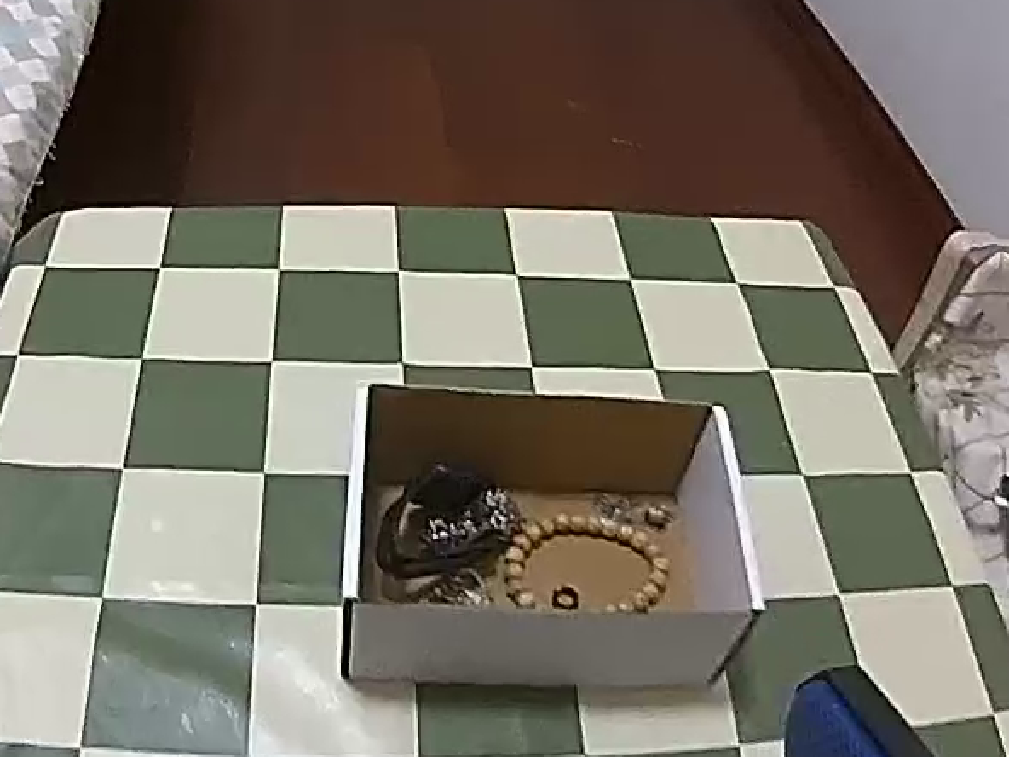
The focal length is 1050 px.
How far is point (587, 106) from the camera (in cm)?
162.9
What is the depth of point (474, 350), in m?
0.618
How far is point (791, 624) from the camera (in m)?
0.491
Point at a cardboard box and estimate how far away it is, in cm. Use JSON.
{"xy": [565, 452], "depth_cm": 52.5}
